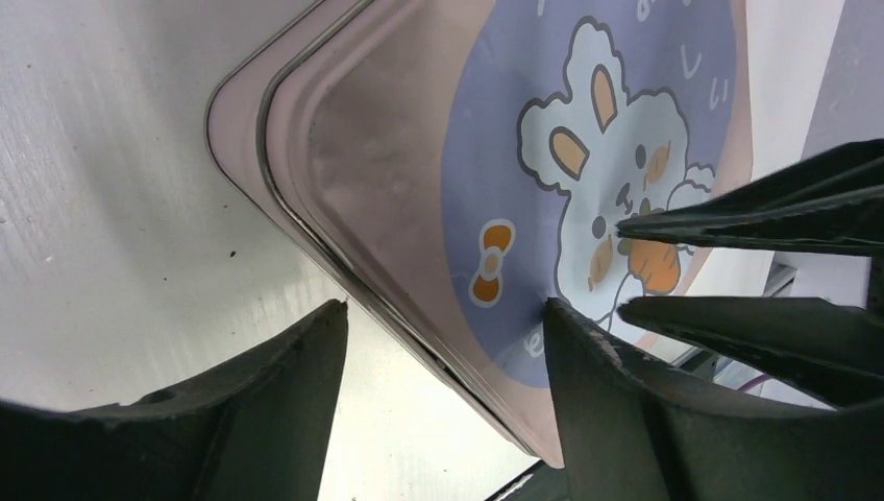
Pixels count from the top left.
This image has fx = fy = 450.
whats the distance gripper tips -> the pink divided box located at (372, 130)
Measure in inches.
2.9 in.
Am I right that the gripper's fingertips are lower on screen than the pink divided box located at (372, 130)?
Yes.
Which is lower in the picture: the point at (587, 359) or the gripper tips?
The point at (587, 359).
